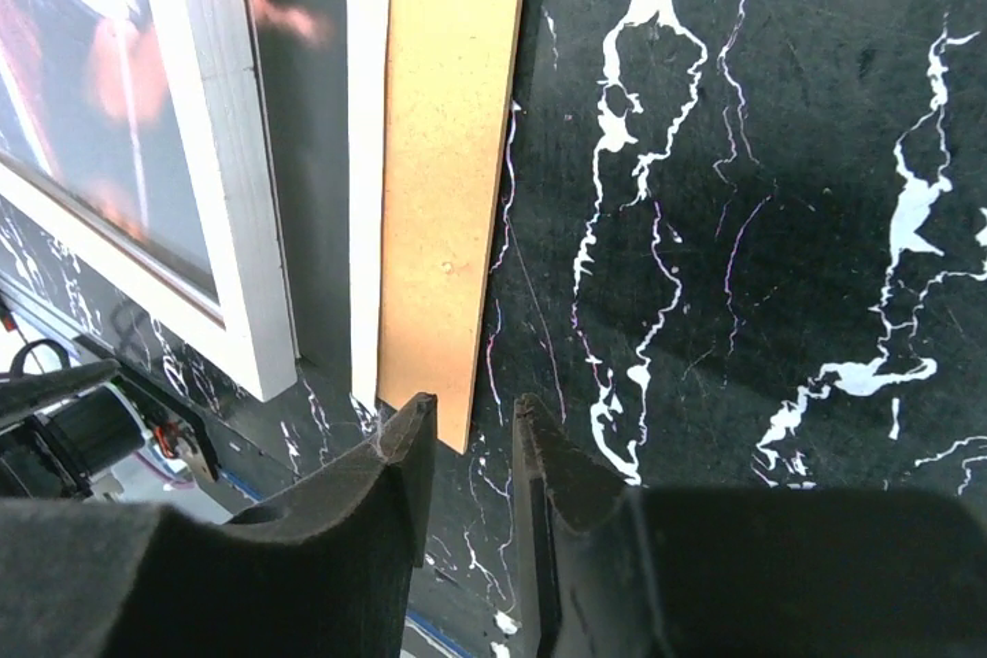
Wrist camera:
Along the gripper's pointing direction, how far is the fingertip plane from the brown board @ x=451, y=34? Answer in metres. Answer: Still 0.074m.
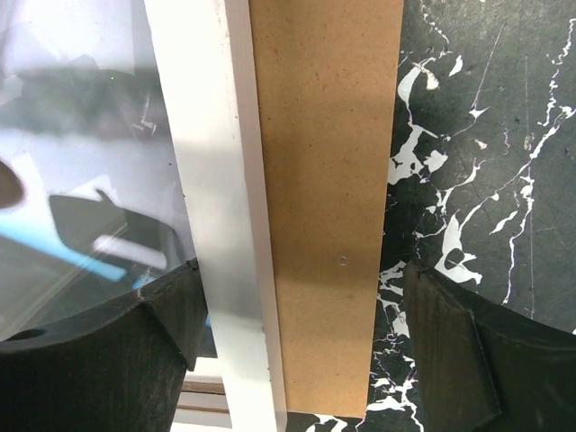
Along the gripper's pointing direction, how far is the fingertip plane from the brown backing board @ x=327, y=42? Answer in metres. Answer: Still 0.029m.
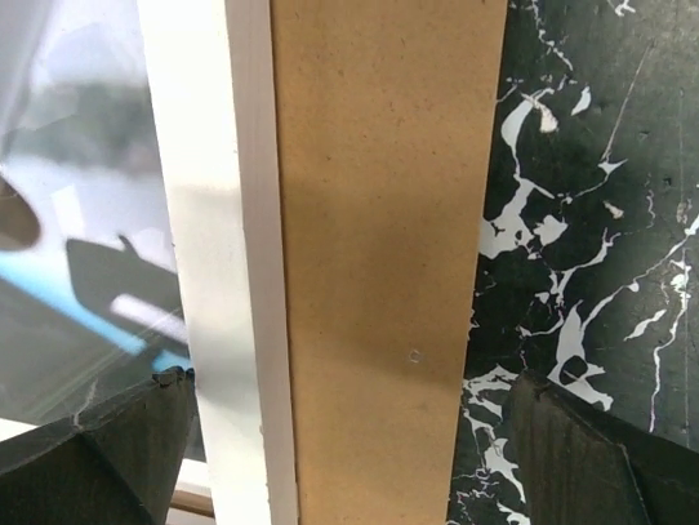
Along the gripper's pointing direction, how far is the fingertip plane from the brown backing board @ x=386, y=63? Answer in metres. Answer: Still 0.046m.
